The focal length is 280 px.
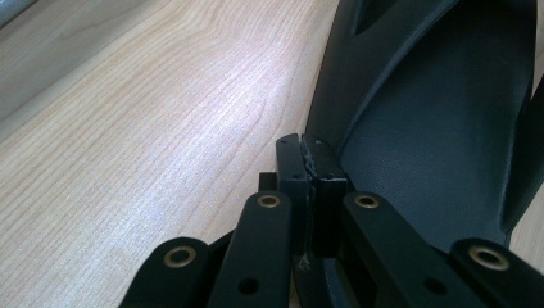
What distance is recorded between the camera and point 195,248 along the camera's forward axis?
61 mm

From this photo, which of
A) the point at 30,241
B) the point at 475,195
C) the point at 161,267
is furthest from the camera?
the point at 475,195

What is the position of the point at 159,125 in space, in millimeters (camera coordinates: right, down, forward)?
(-50, -13, 126)

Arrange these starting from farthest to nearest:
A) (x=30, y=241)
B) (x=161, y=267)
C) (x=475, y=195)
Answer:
(x=475, y=195) > (x=30, y=241) > (x=161, y=267)

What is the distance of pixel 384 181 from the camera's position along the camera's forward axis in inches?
4.67

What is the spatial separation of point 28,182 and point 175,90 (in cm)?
6.9

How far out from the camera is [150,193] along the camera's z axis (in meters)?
0.117

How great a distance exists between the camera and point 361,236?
63mm

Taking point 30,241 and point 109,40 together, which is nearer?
point 30,241

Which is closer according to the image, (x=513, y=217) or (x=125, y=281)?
(x=125, y=281)

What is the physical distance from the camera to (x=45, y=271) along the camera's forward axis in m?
0.102

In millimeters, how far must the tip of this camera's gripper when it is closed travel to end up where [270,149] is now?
24

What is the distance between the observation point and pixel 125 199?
4.49 inches

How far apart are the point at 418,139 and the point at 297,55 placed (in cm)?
7.5

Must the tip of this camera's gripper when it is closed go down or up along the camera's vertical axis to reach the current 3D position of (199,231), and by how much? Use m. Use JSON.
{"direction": "down", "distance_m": 0.026}

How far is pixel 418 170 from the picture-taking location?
0.123m

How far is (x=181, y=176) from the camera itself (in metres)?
0.121

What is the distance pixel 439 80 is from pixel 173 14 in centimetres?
14.6

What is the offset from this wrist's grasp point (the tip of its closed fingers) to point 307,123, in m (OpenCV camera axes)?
(0.007, -0.021, 0.022)

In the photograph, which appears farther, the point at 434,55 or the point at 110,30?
the point at 434,55

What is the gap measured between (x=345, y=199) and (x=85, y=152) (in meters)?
0.108

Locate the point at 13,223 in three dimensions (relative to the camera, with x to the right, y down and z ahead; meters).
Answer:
(-0.098, 0.027, 0.105)

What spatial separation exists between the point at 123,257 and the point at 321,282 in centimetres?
7.6

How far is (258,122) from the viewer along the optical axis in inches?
5.30

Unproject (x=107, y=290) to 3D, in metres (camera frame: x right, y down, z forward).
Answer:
(-0.062, 0.052, 0.104)

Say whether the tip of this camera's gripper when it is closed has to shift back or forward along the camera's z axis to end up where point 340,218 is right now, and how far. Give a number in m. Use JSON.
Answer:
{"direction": "back", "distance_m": 0.039}

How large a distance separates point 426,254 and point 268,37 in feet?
0.427
